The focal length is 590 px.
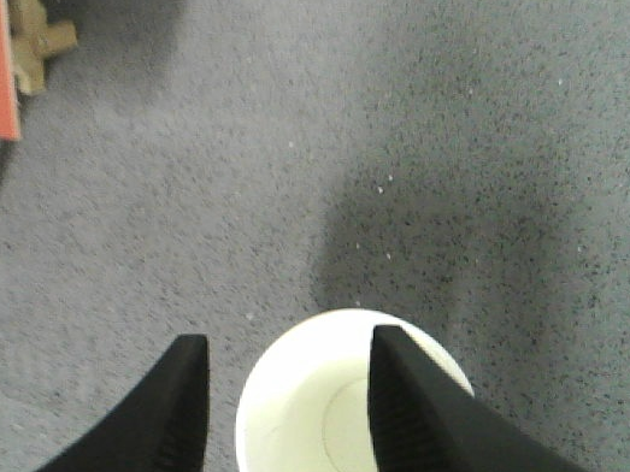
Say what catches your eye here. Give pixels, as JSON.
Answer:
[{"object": "white-inside cup", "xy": [312, 438]}]

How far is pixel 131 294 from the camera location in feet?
1.224

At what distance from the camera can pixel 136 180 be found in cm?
40.2

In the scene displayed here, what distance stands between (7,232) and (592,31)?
16.02 inches

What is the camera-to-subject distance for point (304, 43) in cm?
42.0

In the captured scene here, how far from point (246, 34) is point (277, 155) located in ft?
0.349

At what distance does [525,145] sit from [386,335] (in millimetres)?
287

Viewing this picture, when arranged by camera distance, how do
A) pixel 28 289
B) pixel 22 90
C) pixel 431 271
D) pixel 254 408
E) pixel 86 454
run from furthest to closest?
pixel 22 90 → pixel 28 289 → pixel 431 271 → pixel 254 408 → pixel 86 454

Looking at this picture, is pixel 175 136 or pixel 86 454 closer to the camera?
pixel 86 454

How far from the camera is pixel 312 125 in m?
0.396

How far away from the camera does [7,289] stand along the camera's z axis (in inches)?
15.20

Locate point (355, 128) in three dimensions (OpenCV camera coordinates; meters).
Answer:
(0.027, -0.070, 0.389)

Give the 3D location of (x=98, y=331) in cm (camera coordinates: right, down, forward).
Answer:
(-13.5, 6.0, 36.8)

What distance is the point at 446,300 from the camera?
0.341m

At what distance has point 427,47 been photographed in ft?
1.317

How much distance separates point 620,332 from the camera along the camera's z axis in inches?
12.74

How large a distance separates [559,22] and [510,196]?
12.8 centimetres

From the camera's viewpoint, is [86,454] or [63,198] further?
[63,198]
